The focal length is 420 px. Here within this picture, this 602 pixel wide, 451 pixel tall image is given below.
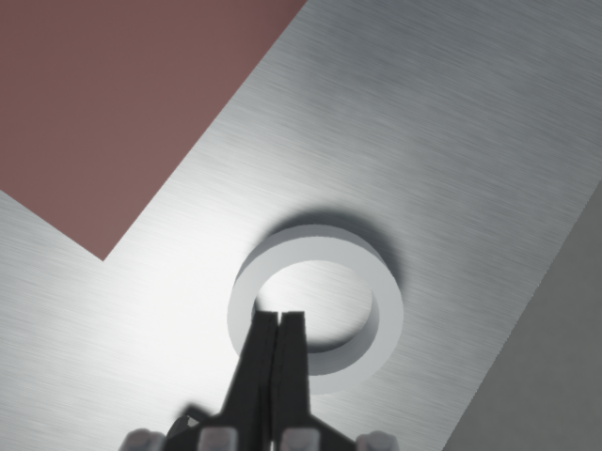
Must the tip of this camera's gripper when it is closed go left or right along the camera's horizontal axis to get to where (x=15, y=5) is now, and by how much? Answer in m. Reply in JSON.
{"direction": "left", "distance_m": 0.141}

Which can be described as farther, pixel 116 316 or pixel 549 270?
pixel 549 270

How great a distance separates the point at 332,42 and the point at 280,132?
0.055 meters

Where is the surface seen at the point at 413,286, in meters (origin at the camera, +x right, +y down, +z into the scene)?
(0.072, 0.039, 0.271)

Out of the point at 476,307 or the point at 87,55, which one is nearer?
the point at 87,55

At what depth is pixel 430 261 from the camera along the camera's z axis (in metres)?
0.267

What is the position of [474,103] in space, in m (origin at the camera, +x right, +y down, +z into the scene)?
(0.098, -0.069, 0.240)

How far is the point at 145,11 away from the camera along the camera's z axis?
22.2 cm

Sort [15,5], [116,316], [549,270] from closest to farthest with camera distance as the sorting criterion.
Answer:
[15,5], [116,316], [549,270]

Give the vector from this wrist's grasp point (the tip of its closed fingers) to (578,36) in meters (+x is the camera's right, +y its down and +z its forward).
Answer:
(0.158, -0.141, 0.095)

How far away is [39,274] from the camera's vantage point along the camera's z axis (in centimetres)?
26.2

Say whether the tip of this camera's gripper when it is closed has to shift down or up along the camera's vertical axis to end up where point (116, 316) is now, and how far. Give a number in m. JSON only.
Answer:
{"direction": "down", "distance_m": 0.021}

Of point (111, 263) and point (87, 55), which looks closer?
point (87, 55)

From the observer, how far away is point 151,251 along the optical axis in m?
0.260

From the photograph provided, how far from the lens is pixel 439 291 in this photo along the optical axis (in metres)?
0.273

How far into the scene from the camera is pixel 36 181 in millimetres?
245

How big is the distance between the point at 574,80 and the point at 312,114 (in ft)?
0.486

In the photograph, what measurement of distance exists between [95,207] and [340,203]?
0.475ft

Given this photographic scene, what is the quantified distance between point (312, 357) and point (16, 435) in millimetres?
215

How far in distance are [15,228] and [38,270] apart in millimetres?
28

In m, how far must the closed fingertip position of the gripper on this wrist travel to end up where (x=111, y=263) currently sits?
0.167

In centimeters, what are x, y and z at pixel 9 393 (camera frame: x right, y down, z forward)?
(-19.6, 11.3, 28.5)

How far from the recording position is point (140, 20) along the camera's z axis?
223mm

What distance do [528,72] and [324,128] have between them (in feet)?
0.385

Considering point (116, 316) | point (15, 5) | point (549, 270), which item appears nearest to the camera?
point (15, 5)

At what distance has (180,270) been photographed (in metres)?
0.264

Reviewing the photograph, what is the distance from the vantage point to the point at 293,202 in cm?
25.4
